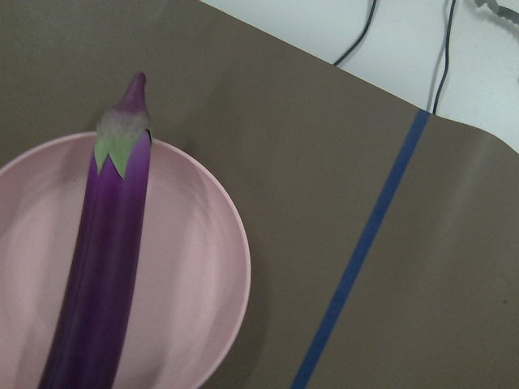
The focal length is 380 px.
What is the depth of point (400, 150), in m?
0.303
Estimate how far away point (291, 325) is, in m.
0.278
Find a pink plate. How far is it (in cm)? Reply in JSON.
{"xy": [195, 267], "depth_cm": 27.5}
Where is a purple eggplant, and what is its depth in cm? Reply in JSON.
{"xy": [106, 267], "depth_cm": 22.3}
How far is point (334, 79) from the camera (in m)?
0.309
